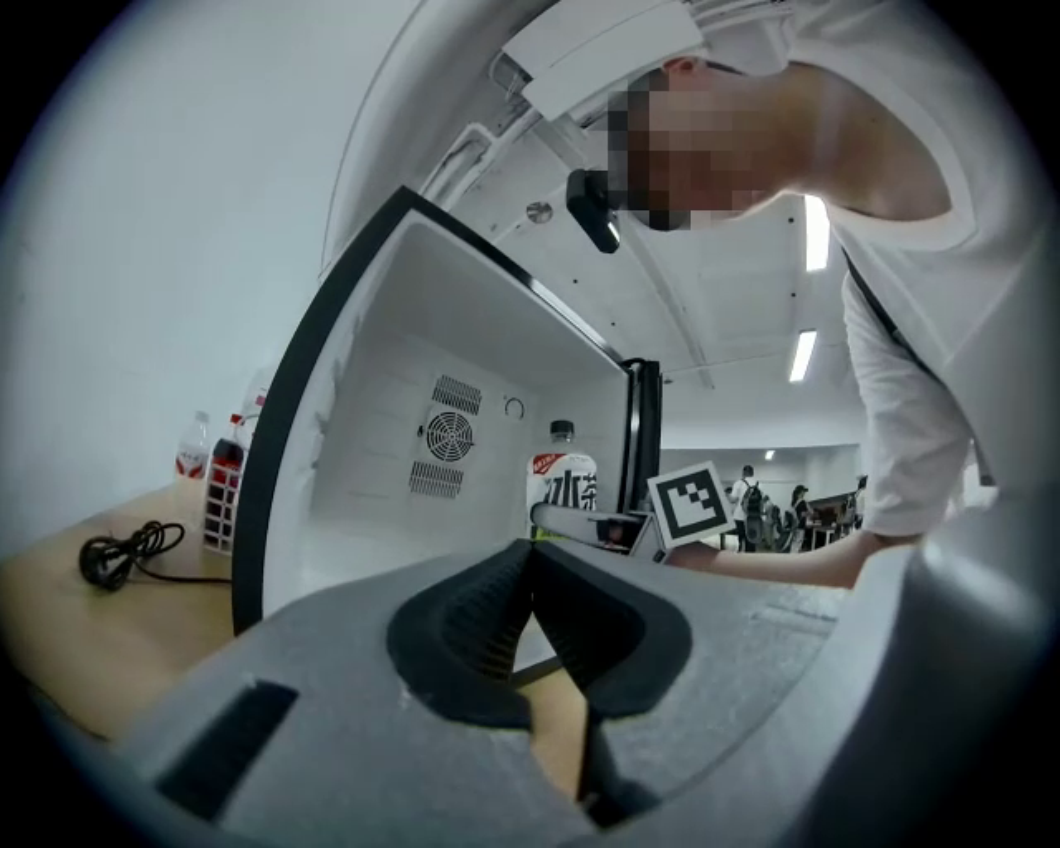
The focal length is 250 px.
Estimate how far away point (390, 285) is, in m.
0.26
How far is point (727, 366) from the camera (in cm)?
399.8
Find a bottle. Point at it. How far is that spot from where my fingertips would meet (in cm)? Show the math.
Where the fingertips would meet: pixel (547, 535), depth ≈ 11.0 cm
Bottle: pixel (560, 477), depth ≈ 25.7 cm
Ahead = object depth - fingertip depth = 25.7 - 11.0 = 14.7 cm
Right of the fingertips ≈ 2.4 cm
Down from the fingertips ≈ 0.6 cm
Distance = sqrt(ahead^2 + right^2 + down^2) = sqrt(14.7^2 + 2.4^2 + 0.6^2) = 14.9 cm
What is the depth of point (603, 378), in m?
0.42
